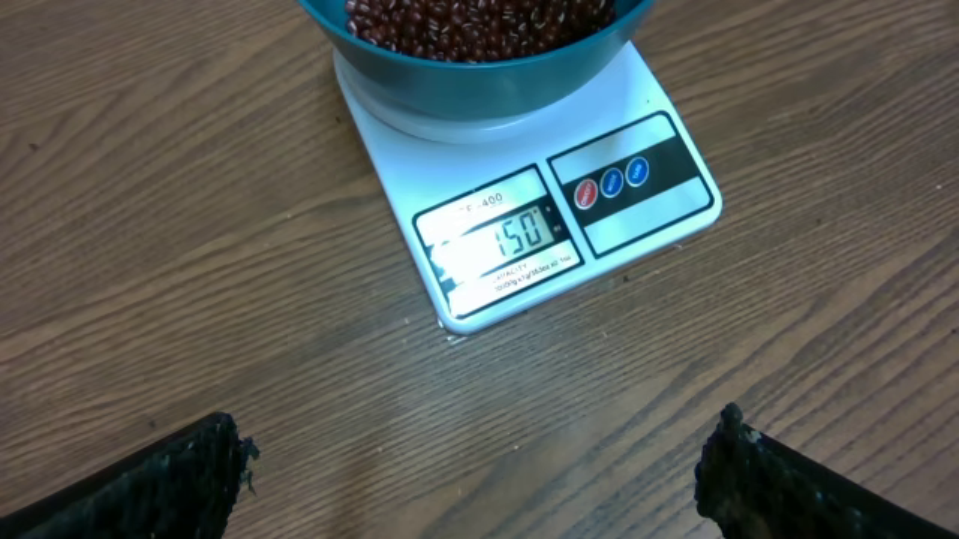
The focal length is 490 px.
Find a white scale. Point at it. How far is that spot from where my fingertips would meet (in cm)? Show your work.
Where the fingertips would meet: pixel (476, 443), depth ≈ 9.5 cm
White scale: pixel (544, 195), depth ≈ 23.9 cm
Ahead = object depth - fingertip depth = 23.9 - 9.5 = 14.4 cm
Right of the fingertips ≈ 3.2 cm
Down from the fingertips ≈ -7.1 cm
Distance = √(ahead² + right² + down²) = √(14.4² + 3.2² + (-7.1)²) = 16.4 cm
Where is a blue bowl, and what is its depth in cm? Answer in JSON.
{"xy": [454, 90], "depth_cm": 18.0}
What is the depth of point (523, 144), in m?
0.24
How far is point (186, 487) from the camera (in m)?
0.08
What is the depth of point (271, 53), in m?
0.29
